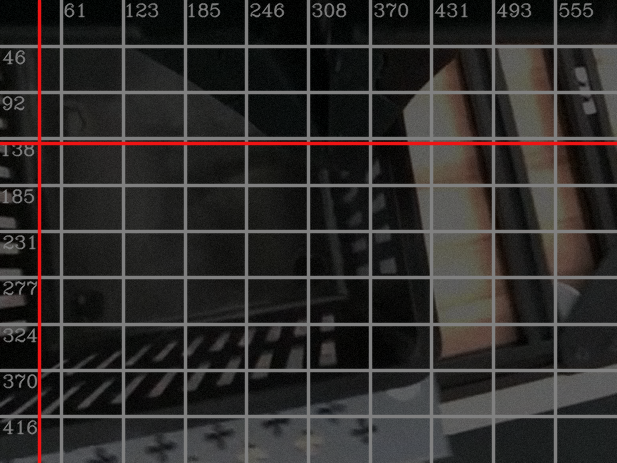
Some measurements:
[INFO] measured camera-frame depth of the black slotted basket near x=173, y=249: 22.0 cm
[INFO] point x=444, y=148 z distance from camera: 28.8 cm
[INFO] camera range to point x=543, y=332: 26.3 cm
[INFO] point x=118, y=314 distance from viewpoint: 22.0 cm
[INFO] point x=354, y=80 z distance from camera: 6.7 cm
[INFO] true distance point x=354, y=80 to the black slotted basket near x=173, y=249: 16.6 cm
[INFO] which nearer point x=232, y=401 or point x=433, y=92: point x=232, y=401
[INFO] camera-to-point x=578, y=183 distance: 28.2 cm
